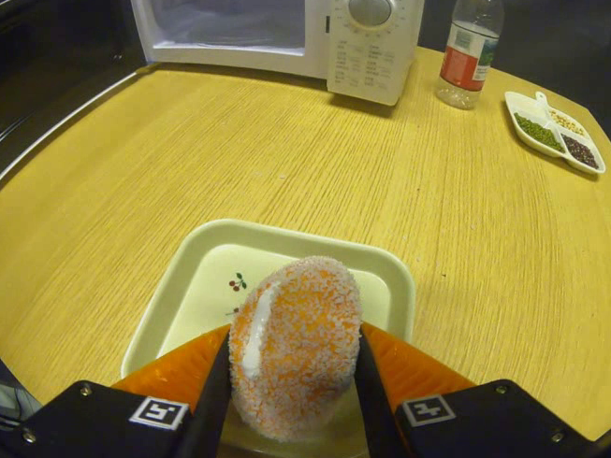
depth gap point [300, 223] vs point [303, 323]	9.8 cm
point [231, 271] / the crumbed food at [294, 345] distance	9.2 cm
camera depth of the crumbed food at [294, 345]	10.6 cm
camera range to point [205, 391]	8.5 cm
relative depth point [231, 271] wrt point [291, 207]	-3.3 cm
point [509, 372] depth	13.7 cm
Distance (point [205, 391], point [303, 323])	4.7 cm
